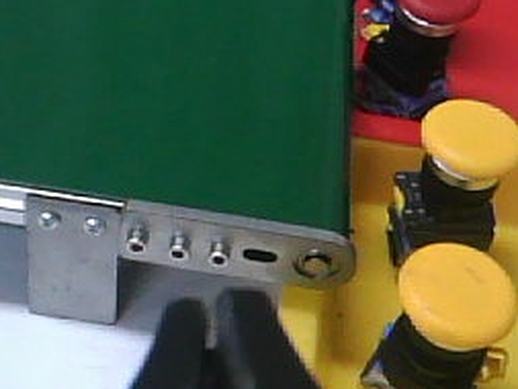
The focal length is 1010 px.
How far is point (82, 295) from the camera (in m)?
0.376
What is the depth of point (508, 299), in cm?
31.9
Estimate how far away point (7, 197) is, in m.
0.346
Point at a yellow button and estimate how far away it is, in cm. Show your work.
Position in the image: (455, 295)
Endpoints: (400, 296), (514, 296)
Size in pixels = 514 − 400 = 114 px
Actual size ≈ 3.6 cm
Distance from the camera = focal length × actual size ÷ size in pixels = 1010 × 3.6 ÷ 114 = 31.9 cm
